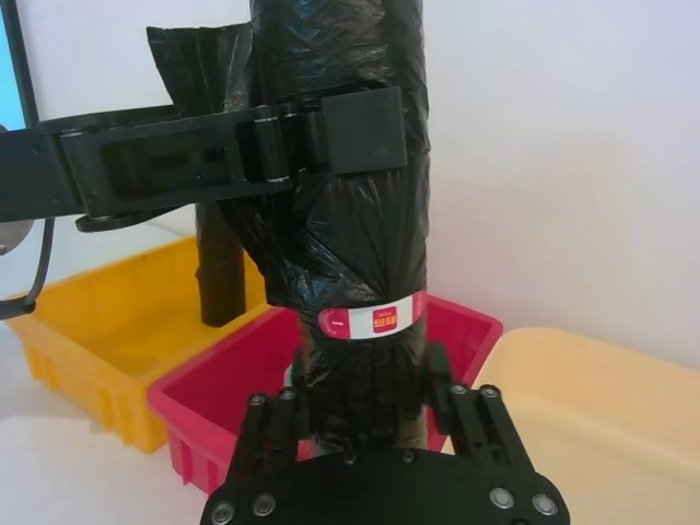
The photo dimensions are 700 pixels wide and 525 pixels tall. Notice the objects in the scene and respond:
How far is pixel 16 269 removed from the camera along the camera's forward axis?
536mm

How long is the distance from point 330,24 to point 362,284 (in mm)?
69

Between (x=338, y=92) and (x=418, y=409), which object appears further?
(x=418, y=409)

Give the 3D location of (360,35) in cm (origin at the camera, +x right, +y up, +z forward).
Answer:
(0.3, 5.1, 9.7)

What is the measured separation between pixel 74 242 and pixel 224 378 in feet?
1.43

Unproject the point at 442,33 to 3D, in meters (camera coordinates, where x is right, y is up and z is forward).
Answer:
(0.080, 0.195, 0.362)

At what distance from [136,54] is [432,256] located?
483 millimetres

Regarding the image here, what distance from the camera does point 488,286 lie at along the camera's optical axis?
0.43 metres

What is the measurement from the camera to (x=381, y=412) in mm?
145

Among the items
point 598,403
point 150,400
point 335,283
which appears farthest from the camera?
point 598,403

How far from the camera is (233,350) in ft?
1.07

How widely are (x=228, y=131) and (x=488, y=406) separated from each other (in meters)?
0.11

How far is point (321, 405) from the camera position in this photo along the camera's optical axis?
14.7 centimetres

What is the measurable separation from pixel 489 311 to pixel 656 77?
9.34 inches

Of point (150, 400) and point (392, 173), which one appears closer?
point (392, 173)

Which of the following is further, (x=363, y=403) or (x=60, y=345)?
(x=60, y=345)

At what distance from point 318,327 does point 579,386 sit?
30.1cm

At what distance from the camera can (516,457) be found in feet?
0.40

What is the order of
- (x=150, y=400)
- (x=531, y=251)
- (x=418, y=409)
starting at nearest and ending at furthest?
(x=418, y=409) → (x=150, y=400) → (x=531, y=251)

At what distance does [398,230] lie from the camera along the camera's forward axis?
128mm

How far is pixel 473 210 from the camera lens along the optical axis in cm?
40.8

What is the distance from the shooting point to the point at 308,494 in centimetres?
10.2

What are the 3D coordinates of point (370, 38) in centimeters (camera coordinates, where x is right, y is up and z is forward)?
(0.5, 5.1, 9.7)
